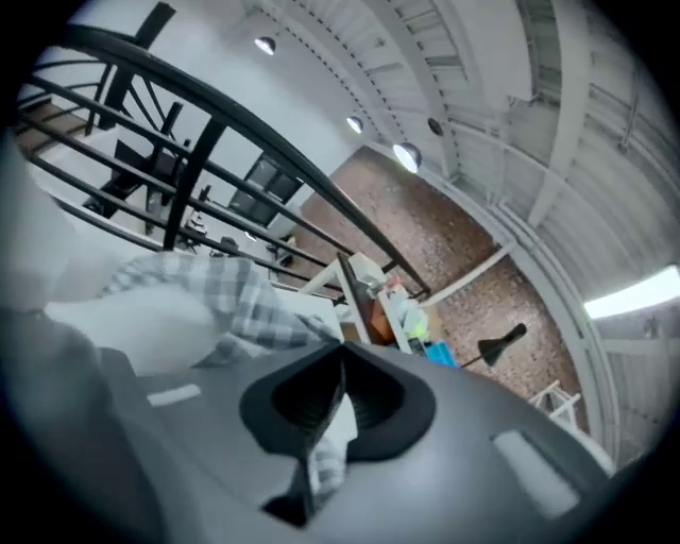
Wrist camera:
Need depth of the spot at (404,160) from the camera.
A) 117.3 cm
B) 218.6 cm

B)

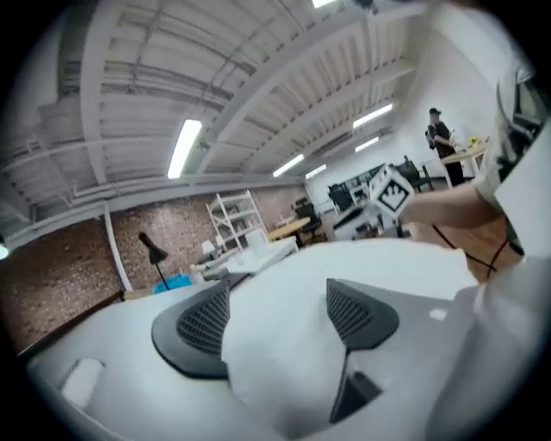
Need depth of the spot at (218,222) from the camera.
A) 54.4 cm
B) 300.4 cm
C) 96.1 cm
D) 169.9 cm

B)

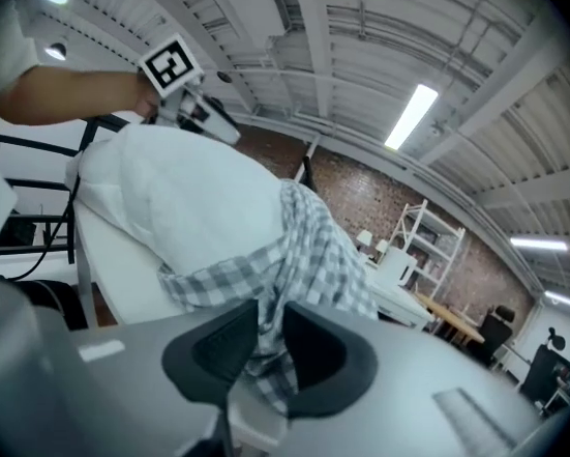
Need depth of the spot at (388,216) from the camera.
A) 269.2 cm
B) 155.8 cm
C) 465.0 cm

A)

